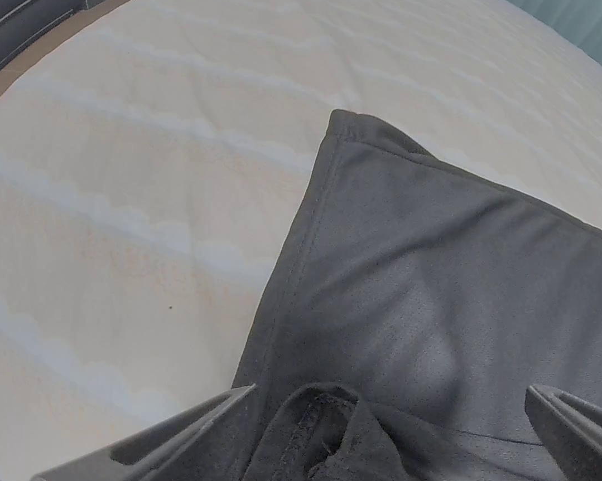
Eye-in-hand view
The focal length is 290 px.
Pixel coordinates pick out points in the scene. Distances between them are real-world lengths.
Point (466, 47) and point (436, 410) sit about 45 centimetres from each other.
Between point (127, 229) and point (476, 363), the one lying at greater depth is point (127, 229).
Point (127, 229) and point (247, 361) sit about 10 centimetres from each other.
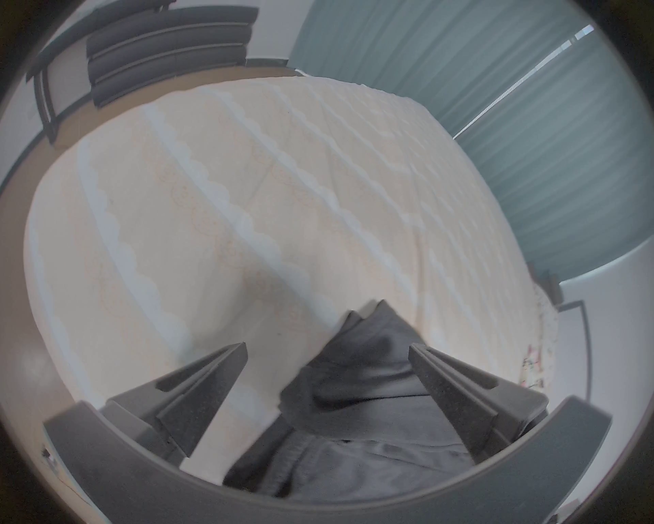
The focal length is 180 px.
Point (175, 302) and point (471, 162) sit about 128 centimetres from each other.
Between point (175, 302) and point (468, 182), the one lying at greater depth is point (468, 182).
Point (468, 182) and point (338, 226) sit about 61 centimetres from each other.
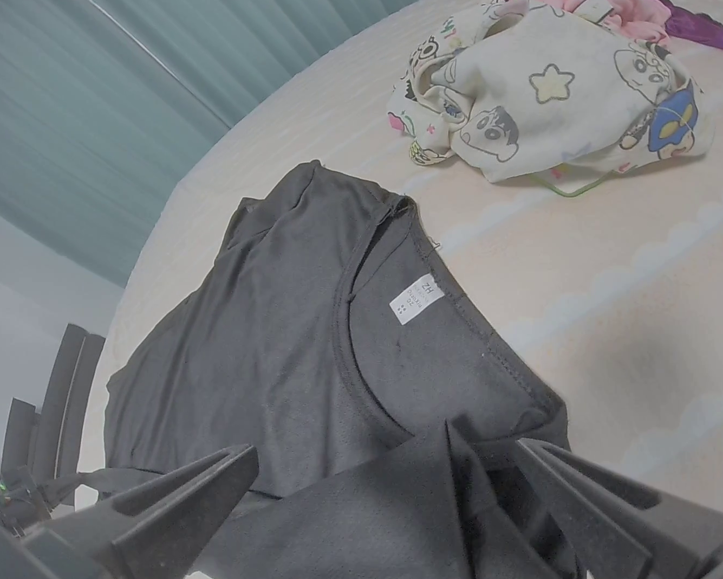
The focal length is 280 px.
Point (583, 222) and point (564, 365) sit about 9 centimetres from each other.
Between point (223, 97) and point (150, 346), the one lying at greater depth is point (223, 97).
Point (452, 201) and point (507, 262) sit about 7 centimetres from each other.
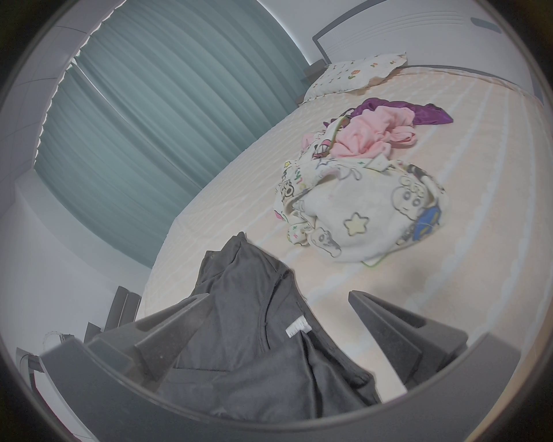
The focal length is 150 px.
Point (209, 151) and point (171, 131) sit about 42 centimetres from each other.
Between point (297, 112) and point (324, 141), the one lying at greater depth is point (297, 112).
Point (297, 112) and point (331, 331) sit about 116 centimetres from each other.
